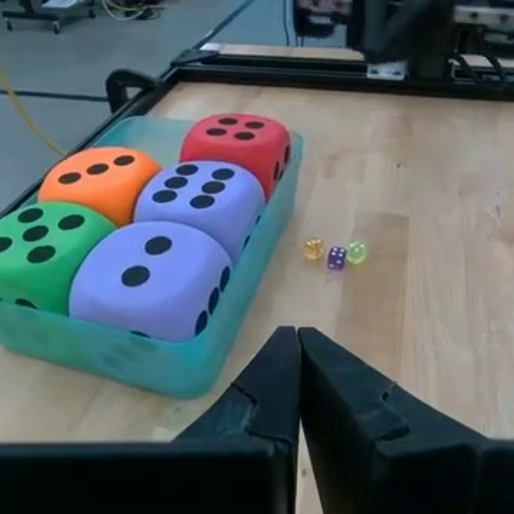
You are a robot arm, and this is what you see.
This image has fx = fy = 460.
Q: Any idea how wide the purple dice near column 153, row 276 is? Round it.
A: 8 cm
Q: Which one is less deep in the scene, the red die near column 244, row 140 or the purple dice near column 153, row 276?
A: the purple dice
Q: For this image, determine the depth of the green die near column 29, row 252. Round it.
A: 28 cm
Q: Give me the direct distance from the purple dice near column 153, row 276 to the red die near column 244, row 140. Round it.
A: 16 cm
